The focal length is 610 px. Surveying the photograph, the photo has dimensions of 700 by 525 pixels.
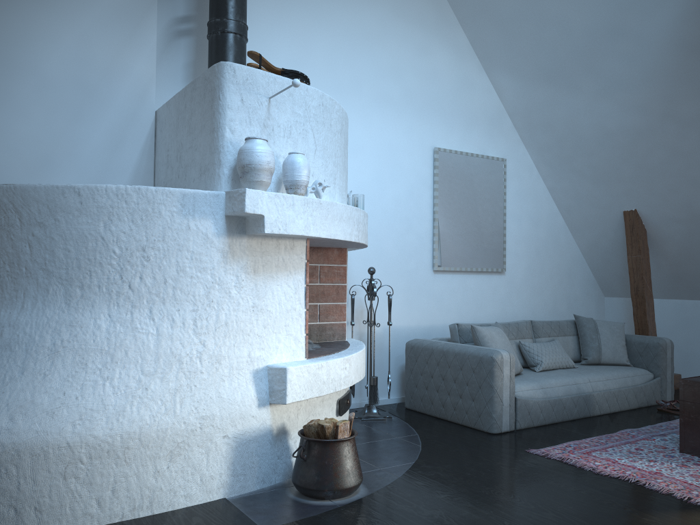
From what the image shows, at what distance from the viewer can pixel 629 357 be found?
5.87 m

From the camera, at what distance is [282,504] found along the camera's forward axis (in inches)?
120

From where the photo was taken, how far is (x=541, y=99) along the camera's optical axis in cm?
602

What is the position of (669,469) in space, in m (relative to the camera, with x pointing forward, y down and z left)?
(3.67, 1.25, -1.94)

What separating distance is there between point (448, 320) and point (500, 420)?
158 centimetres

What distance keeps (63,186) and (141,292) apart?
25.6 inches

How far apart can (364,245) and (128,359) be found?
182 cm

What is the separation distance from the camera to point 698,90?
4930mm

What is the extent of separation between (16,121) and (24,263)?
4.14 ft

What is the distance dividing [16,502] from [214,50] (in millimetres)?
3041

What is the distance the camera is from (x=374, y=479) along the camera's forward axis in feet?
11.3

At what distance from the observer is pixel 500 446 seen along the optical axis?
163 inches

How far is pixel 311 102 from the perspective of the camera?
3.70m

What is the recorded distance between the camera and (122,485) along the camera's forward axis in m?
2.82

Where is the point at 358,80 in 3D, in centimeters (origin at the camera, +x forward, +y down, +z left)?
(541, -162, -8)

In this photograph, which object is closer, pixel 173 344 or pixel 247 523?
pixel 247 523

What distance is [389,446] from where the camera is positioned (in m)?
4.13

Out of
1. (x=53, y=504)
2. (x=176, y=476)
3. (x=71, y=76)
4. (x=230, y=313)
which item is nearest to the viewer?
(x=53, y=504)

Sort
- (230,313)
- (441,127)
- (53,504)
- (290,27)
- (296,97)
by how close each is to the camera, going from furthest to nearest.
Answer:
(441,127) → (290,27) → (296,97) → (230,313) → (53,504)

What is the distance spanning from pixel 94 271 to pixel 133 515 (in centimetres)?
118

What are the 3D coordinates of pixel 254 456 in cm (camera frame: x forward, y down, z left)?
(326, 104, 51)

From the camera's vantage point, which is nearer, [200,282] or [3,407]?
[3,407]

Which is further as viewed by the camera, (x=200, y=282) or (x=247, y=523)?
(x=200, y=282)
